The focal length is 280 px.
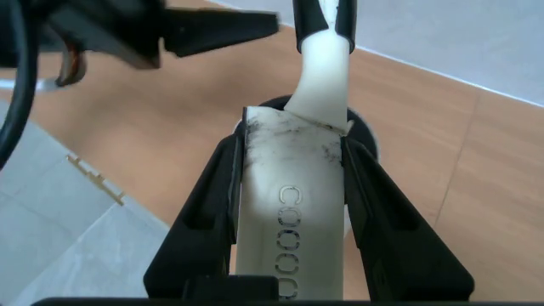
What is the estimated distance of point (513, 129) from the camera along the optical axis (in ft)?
1.768

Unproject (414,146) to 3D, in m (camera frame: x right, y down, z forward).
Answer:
(0.271, -0.012, 0.523)

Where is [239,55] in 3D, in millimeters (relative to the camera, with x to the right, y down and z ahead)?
(-85, -262, 745)

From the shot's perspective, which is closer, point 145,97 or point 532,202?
point 532,202

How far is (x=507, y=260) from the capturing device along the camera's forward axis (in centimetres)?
38.9

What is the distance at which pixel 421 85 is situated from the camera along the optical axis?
61.6 centimetres

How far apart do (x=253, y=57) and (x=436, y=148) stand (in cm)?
48.4

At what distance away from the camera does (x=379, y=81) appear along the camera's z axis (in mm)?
644

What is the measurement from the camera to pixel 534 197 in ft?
1.470

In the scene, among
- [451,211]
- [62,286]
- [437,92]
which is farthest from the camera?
[62,286]

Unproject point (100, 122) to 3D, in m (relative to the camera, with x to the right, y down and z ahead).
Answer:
(-0.377, -0.067, 0.612)

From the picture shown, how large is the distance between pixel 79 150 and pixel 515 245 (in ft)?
2.546

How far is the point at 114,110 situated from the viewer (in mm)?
636

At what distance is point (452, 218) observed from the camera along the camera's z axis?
43.2 cm

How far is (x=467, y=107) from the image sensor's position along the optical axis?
574 mm

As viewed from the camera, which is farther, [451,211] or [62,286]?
[62,286]

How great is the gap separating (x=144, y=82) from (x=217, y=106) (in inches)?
8.69

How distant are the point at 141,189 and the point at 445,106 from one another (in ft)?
2.056

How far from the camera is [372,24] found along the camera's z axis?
0.624 m

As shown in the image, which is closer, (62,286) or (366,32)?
(366,32)

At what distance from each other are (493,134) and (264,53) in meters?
0.548

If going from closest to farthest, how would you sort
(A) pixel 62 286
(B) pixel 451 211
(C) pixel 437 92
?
(B) pixel 451 211, (C) pixel 437 92, (A) pixel 62 286

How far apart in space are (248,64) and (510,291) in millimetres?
659
